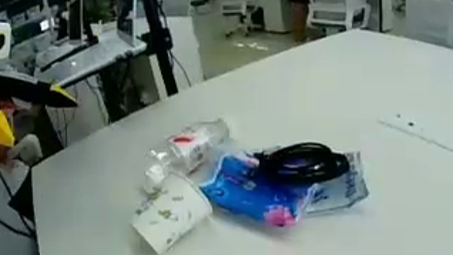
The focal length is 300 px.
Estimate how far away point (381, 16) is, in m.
3.225
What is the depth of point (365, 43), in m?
0.926
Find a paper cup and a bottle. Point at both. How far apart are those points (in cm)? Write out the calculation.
Paper cup: pixel (171, 212), depth ~ 30.9 cm
Bottle: pixel (181, 153), depth ~ 41.6 cm
Gap across the image ~ 6.5 cm
Depth gap = 41.6 - 30.9 = 10.7 cm
Distance = sqrt(gap across the image**2 + depth gap**2) = sqrt(6.5**2 + 10.7**2) = 12.5 cm
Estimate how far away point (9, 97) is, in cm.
29.3
